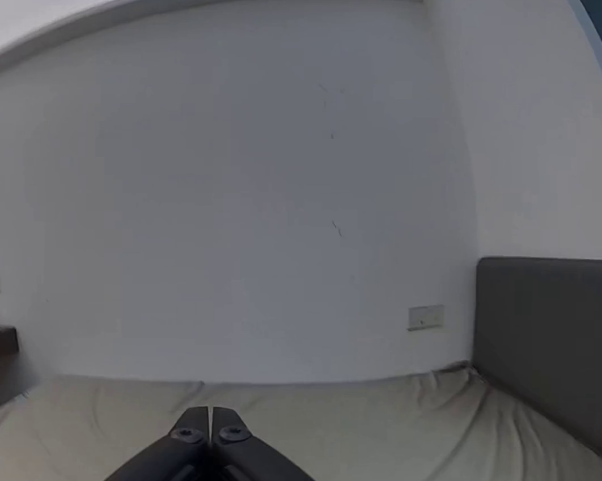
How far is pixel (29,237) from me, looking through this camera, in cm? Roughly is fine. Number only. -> 120
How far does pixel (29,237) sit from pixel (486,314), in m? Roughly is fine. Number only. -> 2.16
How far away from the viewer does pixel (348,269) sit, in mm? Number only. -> 1335
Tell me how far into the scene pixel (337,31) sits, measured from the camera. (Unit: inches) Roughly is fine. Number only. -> 55
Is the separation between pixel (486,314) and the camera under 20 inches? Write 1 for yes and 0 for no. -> 0
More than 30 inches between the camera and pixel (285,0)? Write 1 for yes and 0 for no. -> 1
